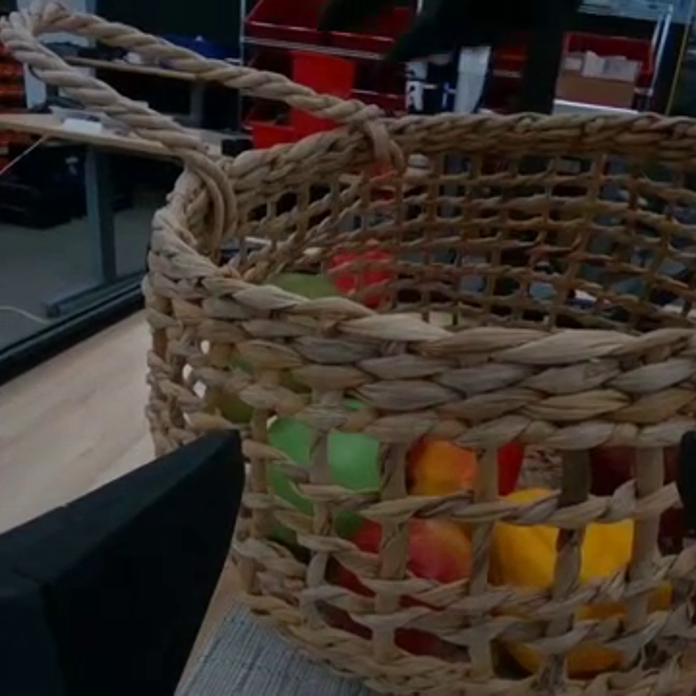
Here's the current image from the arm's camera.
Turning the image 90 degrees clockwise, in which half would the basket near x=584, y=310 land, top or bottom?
bottom
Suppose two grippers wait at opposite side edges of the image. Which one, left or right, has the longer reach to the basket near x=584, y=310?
left
